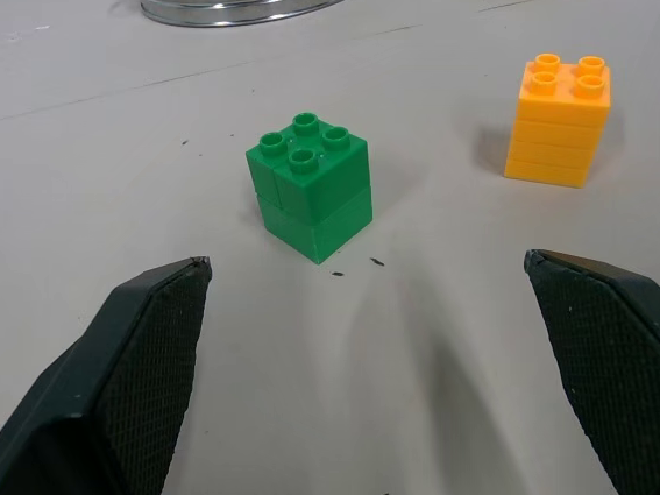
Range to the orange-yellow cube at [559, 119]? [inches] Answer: 6.3
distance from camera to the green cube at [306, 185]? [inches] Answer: 5.4
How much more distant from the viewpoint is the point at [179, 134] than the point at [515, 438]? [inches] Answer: 4.6
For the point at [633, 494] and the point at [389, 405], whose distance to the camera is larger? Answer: point at [389, 405]
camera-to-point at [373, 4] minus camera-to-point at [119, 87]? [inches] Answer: 2.5
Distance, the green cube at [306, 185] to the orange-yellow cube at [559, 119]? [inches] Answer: 3.7
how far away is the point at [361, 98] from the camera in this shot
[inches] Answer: 9.5
